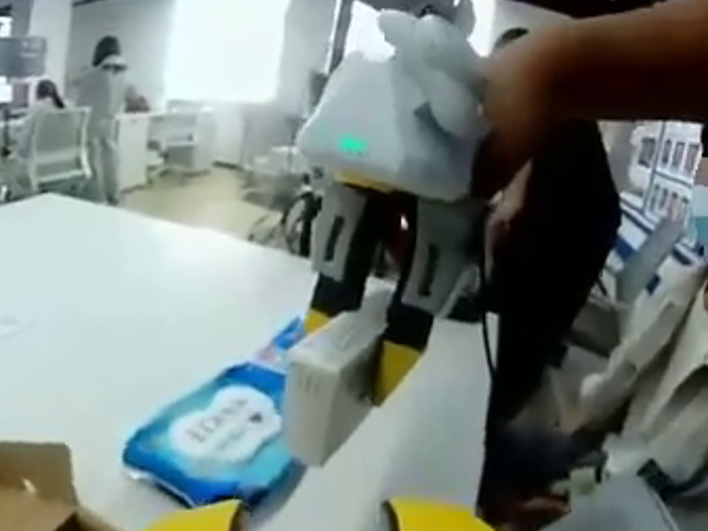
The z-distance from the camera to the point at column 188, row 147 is 175 in.
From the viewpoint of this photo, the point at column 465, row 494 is 14 in away.
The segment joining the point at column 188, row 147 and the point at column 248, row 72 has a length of 46 in.
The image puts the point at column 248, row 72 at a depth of 186 in.
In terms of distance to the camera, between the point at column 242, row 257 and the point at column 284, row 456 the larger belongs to the point at column 242, row 257.
